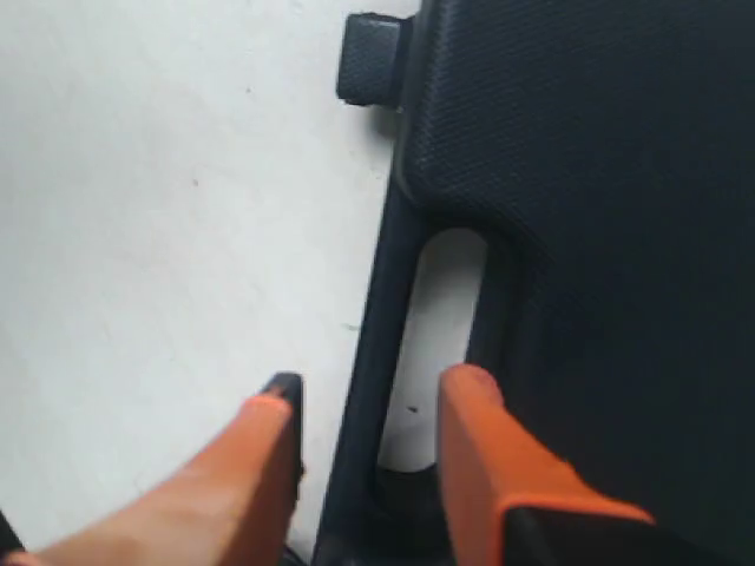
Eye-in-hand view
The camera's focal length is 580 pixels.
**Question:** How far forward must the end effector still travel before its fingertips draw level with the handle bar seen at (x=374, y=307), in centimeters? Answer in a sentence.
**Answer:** Moving straight along its axis, the tool tip reaches the level of the handle bar seen at (x=374, y=307) after 4.8 centimeters.

